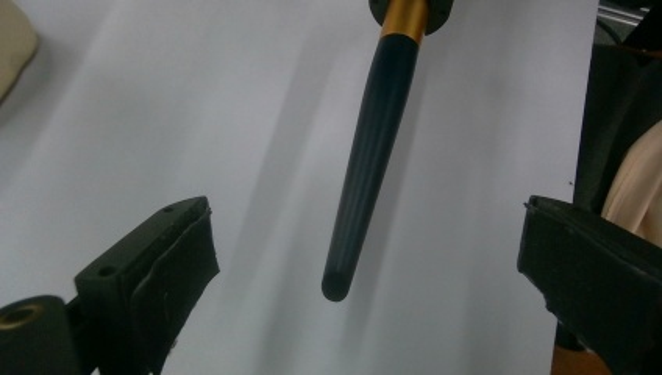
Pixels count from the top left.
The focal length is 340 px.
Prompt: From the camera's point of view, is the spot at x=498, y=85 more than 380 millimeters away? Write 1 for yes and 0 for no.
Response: 0

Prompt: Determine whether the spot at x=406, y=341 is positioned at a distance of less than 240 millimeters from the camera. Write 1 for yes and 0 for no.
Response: 1

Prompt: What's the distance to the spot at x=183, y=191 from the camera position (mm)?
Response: 181 millimeters

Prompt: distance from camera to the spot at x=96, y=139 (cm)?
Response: 18.6 centimeters

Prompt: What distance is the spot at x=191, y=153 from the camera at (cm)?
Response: 18.7 centimeters

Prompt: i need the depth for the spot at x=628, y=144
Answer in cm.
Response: 26.3 centimeters

